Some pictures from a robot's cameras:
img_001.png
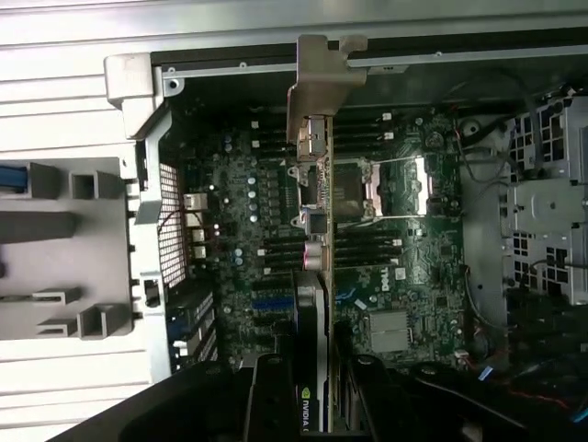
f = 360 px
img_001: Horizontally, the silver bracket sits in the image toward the left.
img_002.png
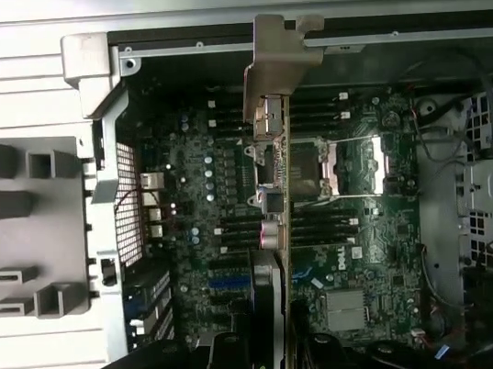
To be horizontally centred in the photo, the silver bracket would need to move right.
